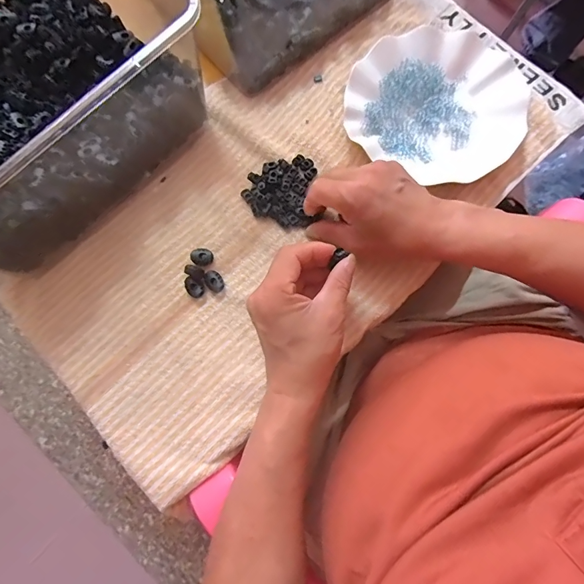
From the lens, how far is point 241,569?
0.921 ft

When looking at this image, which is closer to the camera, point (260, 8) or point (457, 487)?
point (457, 487)

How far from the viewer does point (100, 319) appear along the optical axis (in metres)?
0.388

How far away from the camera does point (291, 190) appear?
399mm

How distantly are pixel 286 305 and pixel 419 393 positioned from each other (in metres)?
0.154

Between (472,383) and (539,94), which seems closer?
(472,383)

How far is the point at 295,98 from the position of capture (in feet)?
1.403

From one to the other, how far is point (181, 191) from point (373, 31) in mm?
292

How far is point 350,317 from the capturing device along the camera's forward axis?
375mm

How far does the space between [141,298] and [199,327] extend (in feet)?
0.226

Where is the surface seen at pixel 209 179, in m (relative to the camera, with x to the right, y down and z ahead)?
(-0.089, -0.123, 0.410)

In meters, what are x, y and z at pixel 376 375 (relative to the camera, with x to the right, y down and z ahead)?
(0.091, 0.090, 0.408)

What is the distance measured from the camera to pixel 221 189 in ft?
1.333

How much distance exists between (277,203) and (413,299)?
21.1cm

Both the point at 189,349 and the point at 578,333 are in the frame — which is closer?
the point at 189,349

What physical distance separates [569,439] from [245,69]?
42.8 cm

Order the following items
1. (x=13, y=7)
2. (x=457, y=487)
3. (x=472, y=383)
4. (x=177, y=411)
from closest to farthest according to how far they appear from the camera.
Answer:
(x=457, y=487), (x=472, y=383), (x=177, y=411), (x=13, y=7)

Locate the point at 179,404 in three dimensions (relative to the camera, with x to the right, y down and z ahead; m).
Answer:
(-0.109, 0.109, 0.365)

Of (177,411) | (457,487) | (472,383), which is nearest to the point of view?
(457,487)

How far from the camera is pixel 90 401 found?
0.367 metres

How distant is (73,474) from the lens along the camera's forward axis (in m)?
0.832

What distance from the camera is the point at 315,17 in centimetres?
41.3

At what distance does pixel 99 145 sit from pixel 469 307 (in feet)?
1.382
